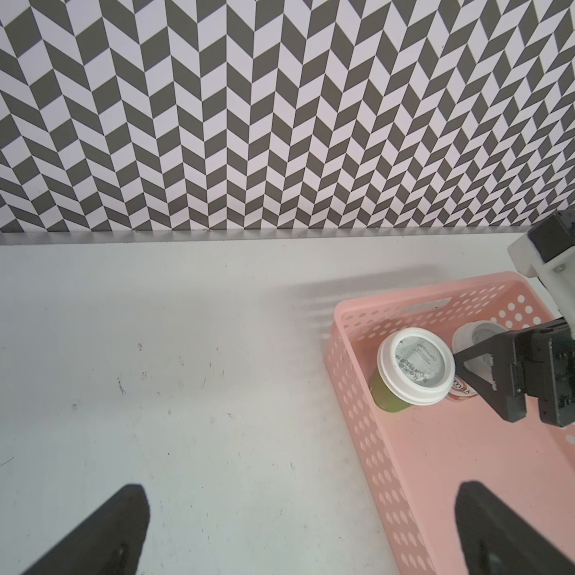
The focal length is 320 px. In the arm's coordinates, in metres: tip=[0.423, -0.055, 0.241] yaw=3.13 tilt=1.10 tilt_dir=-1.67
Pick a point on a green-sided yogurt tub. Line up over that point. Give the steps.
Green-sided yogurt tub: at (416, 371)
Spot straight below the gripper: (238, 531)
Offset right in the image ≈ 0.155 m
Offset up in the image ≈ 0.118 m
Image right, in the arm's axes = (cos(yaw), sin(yaw)) = (cos(3.13), sin(3.13)) = (-1.000, 0.012)
Image up, in the arm's axes = (-sin(yaw), cos(yaw)) = (-0.012, -1.000)
Move = offset right × image right + offset up × image up = 0.155 × (-1.000, 0.012) + 0.118 × (-0.012, -1.000) = (-0.156, -0.116) m
New position = tip + move = (0.423, -0.055) + (-0.156, -0.116) = (0.267, -0.171) m
Length of the move = √((-0.156)² + (-0.116)²) = 0.194 m
Lined up before the move (within 0.02 m)? 0.194 ≥ 0.02, so no
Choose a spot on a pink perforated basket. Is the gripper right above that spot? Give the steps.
Pink perforated basket: at (356, 398)
Spot straight below the gripper: (238, 531)
Offset right in the image ≈ 0.100 m
Offset up in the image ≈ 0.097 m
Image right, in the arm's axes = (cos(yaw), sin(yaw)) = (cos(3.13), sin(3.13)) = (-1.000, 0.012)
Image up, in the arm's axes = (-sin(yaw), cos(yaw)) = (-0.012, -1.000)
Move = offset right × image right + offset up × image up = 0.100 × (-1.000, 0.012) + 0.097 × (-0.012, -1.000) = (-0.101, -0.096) m
New position = tip + move = (0.423, -0.055) + (-0.101, -0.096) = (0.322, -0.151) m
Length of the move = √((-0.101)² + (-0.096)²) = 0.139 m
Lined up (within 0.02 m)? 0.139 ≥ 0.02, so no
